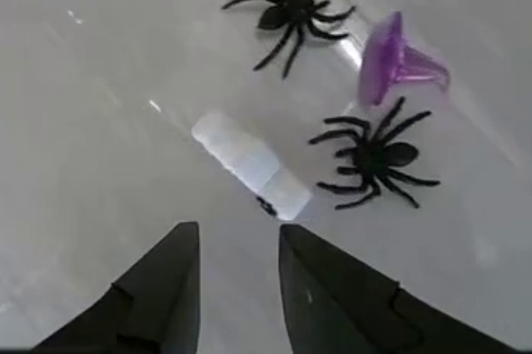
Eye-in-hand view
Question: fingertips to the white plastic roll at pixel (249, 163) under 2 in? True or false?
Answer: True.

